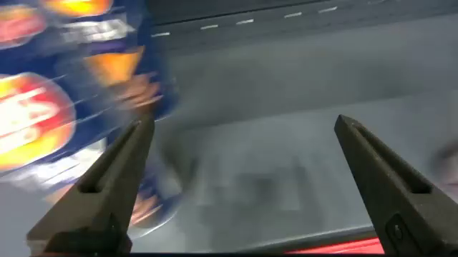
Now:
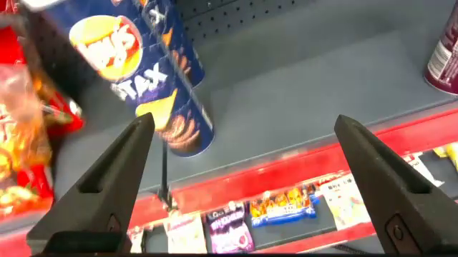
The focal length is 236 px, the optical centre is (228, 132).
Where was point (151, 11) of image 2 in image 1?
[111, 21]
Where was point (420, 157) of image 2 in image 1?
hidden
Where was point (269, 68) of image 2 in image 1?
[258, 113]
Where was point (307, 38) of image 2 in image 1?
[305, 83]
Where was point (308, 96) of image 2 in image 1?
[302, 166]
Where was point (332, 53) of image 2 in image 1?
[333, 111]
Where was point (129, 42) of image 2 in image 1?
[48, 113]
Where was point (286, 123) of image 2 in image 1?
[273, 201]
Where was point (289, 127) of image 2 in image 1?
[277, 209]
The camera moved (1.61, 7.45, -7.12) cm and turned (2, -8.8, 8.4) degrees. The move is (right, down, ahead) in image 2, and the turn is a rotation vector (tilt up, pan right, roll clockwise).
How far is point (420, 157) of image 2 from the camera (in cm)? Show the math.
Same point in image 1: hidden, so can't triangulate
Estimated depth ~ 60.8 cm
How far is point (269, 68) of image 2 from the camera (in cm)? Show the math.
Same point in image 1: (258, 113)
Lens distortion: small
Corrected for the turn = (258, 113) rotated by (-2, 8.8, -8.4) degrees = (293, 114)
Disparity in y = 114 - 68 = 46 px
Pixels from centre = 114 - 132 = -18 px
Depth = (focal length * move down - pixels from centre * move ahead) / disparity = (236 * 7.45 - (-18) * (-7.12)) / 46 = (1758.2 - 128.16) / 46 = 1630.04 / 46 = 35.4 cm
